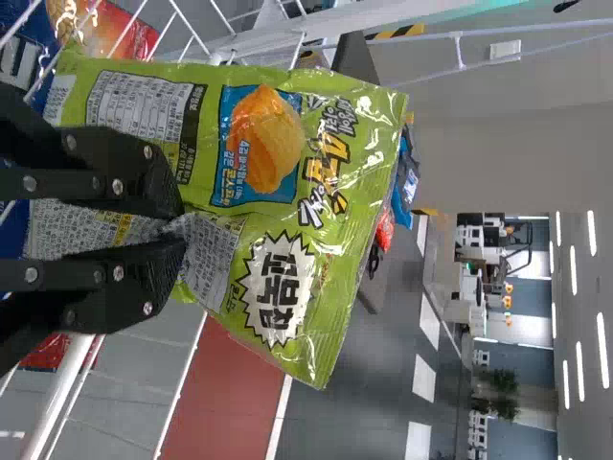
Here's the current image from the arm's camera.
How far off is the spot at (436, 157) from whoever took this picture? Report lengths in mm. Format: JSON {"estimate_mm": 1848}
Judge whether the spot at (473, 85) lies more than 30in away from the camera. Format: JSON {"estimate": true}
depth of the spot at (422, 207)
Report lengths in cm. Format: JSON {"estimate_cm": 213.4}
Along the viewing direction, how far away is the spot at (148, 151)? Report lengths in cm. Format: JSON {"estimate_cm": 14.2}
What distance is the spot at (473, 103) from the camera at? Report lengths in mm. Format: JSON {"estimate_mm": 1601}
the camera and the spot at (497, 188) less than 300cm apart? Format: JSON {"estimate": true}
